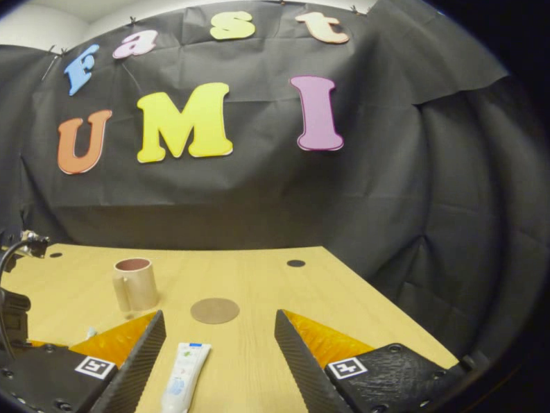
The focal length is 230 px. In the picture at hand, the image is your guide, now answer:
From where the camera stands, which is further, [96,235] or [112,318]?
[96,235]

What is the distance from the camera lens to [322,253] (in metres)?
0.689

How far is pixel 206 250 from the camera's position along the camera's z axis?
2.425ft

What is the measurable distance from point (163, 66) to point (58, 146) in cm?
65.1

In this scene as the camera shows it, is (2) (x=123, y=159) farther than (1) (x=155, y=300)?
Yes

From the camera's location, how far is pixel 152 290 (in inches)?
13.66

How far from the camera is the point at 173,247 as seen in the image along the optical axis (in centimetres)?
71.4

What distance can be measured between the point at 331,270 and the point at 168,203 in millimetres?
563

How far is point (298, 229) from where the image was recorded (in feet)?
2.470

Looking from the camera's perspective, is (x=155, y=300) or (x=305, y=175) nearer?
(x=155, y=300)

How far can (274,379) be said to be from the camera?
200 millimetres

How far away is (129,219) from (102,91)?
2.340 ft

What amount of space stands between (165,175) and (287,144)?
42.5cm

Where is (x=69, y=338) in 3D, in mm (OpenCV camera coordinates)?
(-310, 246, 173)

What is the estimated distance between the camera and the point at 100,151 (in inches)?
25.86

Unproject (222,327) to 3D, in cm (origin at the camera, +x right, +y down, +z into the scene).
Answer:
(-7.5, 22.8, 31.3)

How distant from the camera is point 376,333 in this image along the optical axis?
0.283 m
